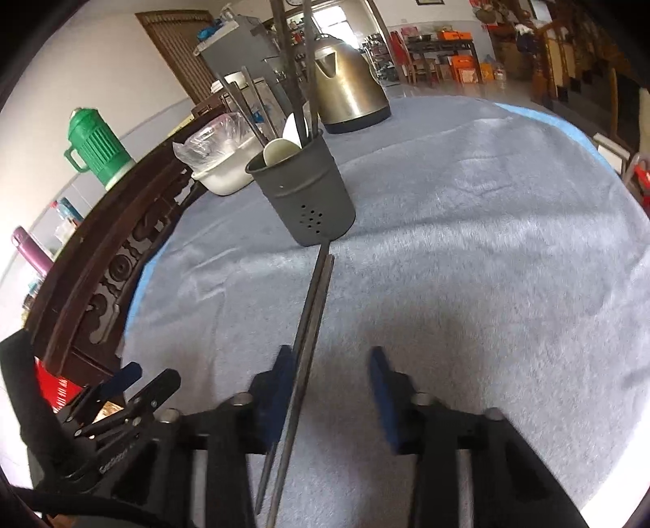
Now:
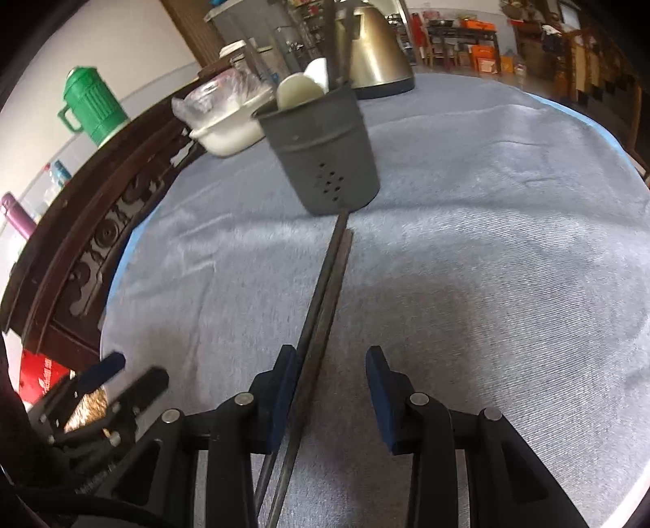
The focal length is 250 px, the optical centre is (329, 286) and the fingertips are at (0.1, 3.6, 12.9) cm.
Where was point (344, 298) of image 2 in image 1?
[328, 308]
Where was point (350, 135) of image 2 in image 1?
[325, 177]
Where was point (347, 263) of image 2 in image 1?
[330, 281]
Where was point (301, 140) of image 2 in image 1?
[286, 188]
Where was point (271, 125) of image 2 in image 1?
[261, 177]
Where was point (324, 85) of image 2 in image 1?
[298, 143]
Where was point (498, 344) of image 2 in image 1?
[452, 332]
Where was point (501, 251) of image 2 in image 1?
[454, 257]
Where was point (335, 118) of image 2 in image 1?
[311, 167]
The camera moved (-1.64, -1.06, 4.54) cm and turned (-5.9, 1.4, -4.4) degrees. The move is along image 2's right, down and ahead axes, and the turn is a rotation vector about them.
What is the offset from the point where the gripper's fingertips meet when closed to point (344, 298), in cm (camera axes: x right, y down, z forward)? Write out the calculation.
In image 1: (328, 308)
Lens distortion: small
Corrected for the turn = (328, 308) rotated by (5.9, -1.4, 4.4) degrees = (321, 282)
Disparity in x = 321 − 344 = -23 px
Pixels from centre = 321 − 329 = -8 px
Depth = (focal length × move right − pixels from centre × move ahead) ÷ disparity = (250 × (-1.64) − (-8) × 4.54) ÷ (-23) = (-410 − (-36.32)) ÷ (-23) = -373.68 ÷ (-23) = 16.2 cm
Right of the camera = (x − centre x) × depth ÷ focal length = (344 − 329) × 16.2 ÷ 250 = 1.0 cm
Down from the camera = (y − centre y) × depth ÷ focal length = (298 − 286) × 16.2 ÷ 250 = 0.8 cm
From the fingertips = (right, down, depth) − fingertips = (1.0, 0.8, 16.2) − (0.1, 3.6, 12.9) = (0.9, -2.8, 3.3) cm
Between the fingers? no
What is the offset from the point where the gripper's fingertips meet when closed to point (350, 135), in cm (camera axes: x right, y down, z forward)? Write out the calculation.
In image 1: (325, 177)
Lens distortion: too large to triangulate
Depth ≈ 15.2 cm
Right of the camera ≈ 1.5 cm
Down from the camera ≈ -10.6 cm
From the fingertips = (right, down, depth) − fingertips = (1.5, -10.6, 15.2) − (0.1, 3.6, 12.9) = (1.4, -14.2, 2.3) cm
Between the fingers? no
